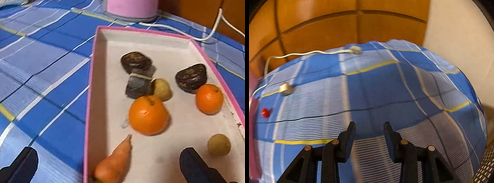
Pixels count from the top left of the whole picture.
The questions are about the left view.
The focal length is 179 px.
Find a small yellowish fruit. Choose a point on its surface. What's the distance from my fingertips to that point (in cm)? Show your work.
Where the fingertips would meet: pixel (108, 143), depth ~ 13.1 cm
Small yellowish fruit: pixel (161, 88), depth ~ 21.0 cm
Ahead = object depth - fingertip depth = 21.0 - 13.1 = 7.9 cm
Right of the fingertips ~ 6.4 cm
Down from the fingertips ~ -4.5 cm
Straight-line distance = sqrt(ahead**2 + right**2 + down**2) = sqrt(7.9**2 + 6.4**2 + (-4.5)**2) = 11.1 cm
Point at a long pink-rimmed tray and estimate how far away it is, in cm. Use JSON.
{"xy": [88, 127], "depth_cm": 15.3}
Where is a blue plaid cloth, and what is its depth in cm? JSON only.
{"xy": [17, 69], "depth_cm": 25.4}
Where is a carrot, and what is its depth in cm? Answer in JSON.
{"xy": [112, 167], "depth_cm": 13.8}
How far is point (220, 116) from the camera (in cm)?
21.1
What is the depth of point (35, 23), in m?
0.389
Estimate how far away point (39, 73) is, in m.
0.249
